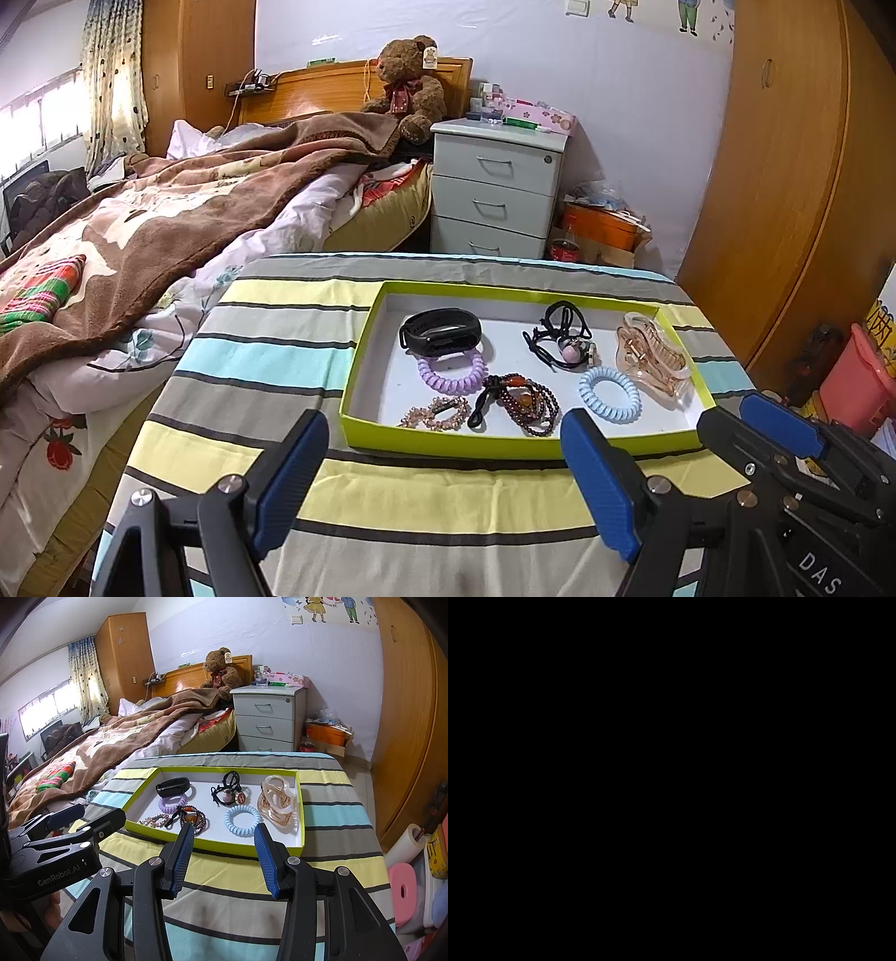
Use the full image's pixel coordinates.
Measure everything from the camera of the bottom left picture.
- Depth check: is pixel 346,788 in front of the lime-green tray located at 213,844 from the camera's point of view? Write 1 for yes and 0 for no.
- 0
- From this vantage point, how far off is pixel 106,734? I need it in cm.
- 113.5 cm.
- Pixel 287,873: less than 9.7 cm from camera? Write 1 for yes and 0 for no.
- 1
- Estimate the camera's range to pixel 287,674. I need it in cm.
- 97.3 cm.
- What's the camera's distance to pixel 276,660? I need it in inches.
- 41.5 in.
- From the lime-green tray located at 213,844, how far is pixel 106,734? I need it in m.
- 1.415 m.
